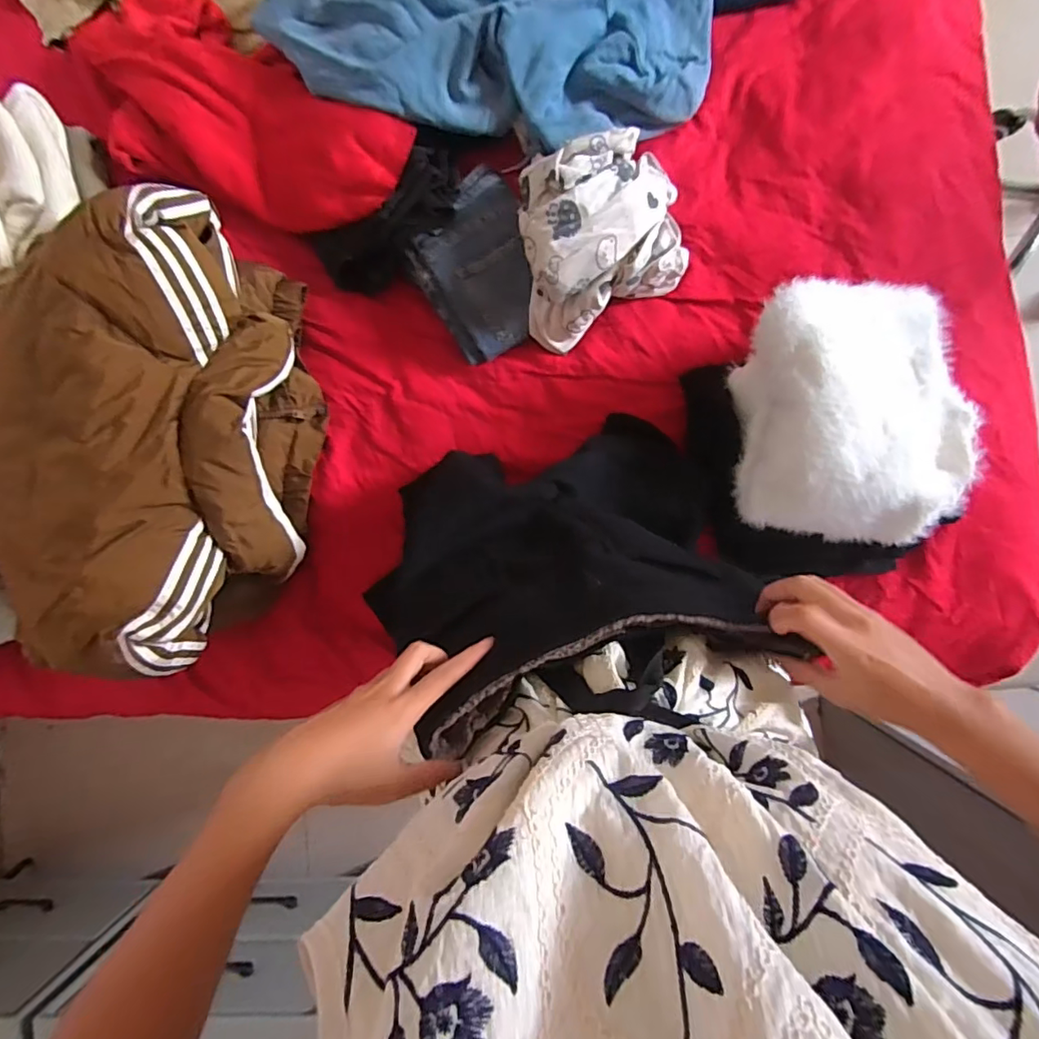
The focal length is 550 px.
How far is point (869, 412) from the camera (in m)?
0.541
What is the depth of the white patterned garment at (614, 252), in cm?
68.4
